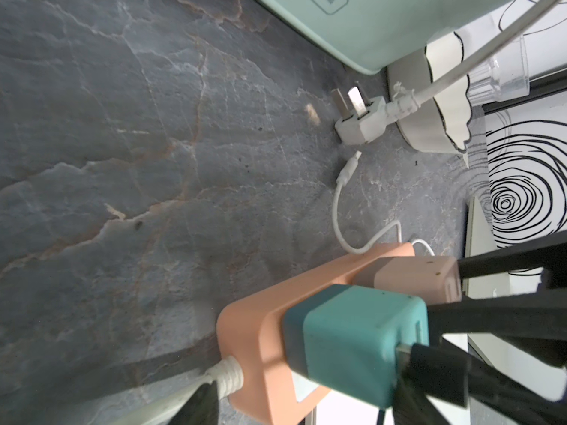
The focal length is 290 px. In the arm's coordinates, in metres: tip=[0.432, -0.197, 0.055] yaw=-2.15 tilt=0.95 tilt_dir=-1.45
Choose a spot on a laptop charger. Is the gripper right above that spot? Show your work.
Laptop charger: pixel (353, 341)
Going straight down, the gripper lands at: (254, 373)
Error right in the image ≈ 0.011 m
Error up in the image ≈ 0.016 m
Image right, in the arm's axes = (cos(yaw), sin(yaw)) = (cos(-2.15), sin(-2.15)) = (-0.547, -0.837)
Image up, in the arm's axes = (-sin(yaw), cos(yaw)) = (0.837, -0.547)
Move = error right × image right + error up × image up = 0.011 × (-0.547, -0.837) + 0.016 × (0.837, -0.547) = (0.007, -0.018) m
Goal = tip + move = (0.432, -0.197) + (0.007, -0.018) = (0.439, -0.215) m
Distance to move = √(0.007² + (-0.018)²) = 0.019 m
Lined up (within 0.02 m)? 0.019 < 0.02, so yes
